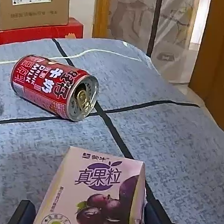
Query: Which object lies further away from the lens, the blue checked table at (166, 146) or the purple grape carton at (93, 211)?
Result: the blue checked table
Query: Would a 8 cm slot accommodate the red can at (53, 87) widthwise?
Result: yes
